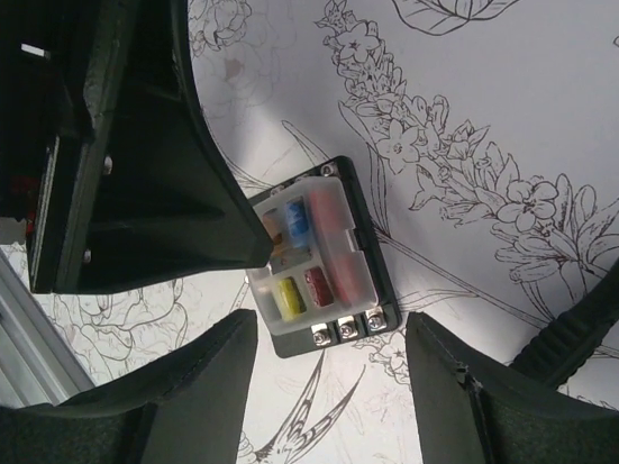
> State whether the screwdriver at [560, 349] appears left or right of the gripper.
right
